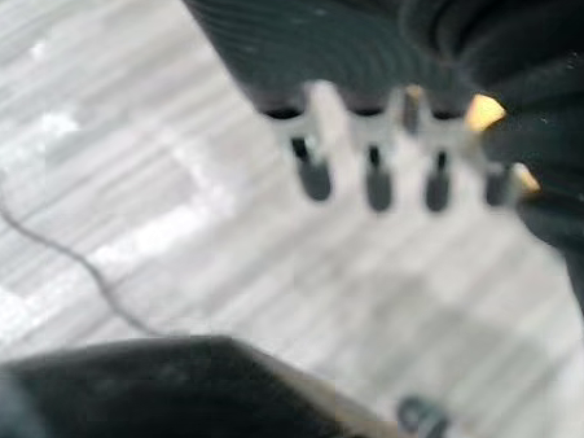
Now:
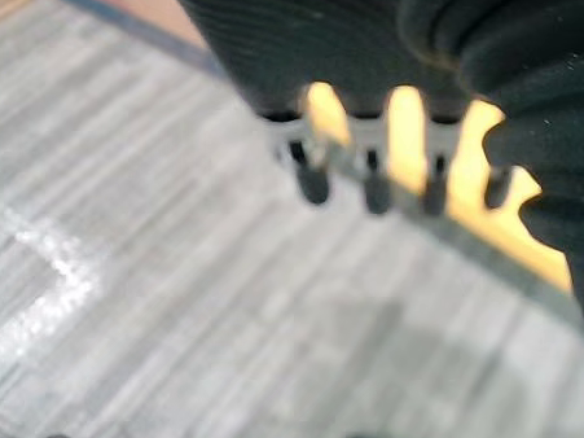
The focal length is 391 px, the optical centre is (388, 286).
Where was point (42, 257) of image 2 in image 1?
[187, 171]
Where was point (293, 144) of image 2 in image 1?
on the gripper
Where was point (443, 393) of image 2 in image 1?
[511, 380]
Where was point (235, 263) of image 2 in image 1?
[345, 213]
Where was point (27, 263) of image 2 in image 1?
[174, 173]
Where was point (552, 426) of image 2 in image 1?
out of view
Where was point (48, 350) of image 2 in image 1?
[180, 253]
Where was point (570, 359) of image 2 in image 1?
out of view
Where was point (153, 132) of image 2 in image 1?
hidden
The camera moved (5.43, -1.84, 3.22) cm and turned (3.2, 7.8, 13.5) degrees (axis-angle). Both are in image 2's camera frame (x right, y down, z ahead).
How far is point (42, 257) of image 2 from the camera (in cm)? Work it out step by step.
Same point in image 1: (187, 171)
Lens distortion: small
With the camera's turn undone = (187, 171) rotated by (-3.2, -7.8, -13.5) degrees = (96, 245)
Shift in x = 96 − 42 = 54 px
Pixels from centre = 96 − 388 = -292 px
Depth = (focal length × move right − pixels from centre × move ahead) ÷ shift = (391 × 5.43 − (-292) × 3.22) ÷ 54 = (2123.13 − (-940.24)) ÷ 54 = 3063.37 ÷ 54 = 56.7 cm
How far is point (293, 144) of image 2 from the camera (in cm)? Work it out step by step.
Same point in image 1: it moves with the camera, so can't triangulate
Estimated depth ≈ 13.4 cm
